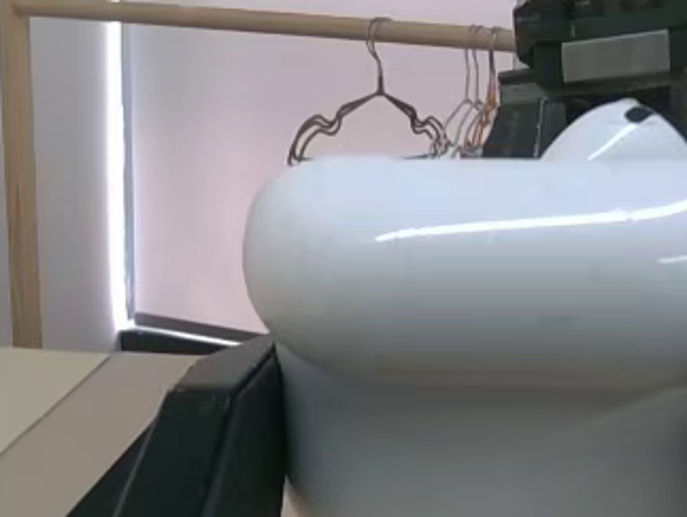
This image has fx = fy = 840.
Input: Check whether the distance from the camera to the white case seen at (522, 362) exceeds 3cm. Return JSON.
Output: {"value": true}
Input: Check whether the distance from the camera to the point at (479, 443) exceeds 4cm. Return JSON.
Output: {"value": true}
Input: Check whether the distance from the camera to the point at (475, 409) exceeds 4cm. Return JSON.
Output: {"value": true}
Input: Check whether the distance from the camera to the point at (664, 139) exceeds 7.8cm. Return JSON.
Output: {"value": true}
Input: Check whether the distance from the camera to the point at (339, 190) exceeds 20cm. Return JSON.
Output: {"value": false}
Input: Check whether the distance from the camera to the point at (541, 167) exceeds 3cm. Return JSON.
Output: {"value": true}
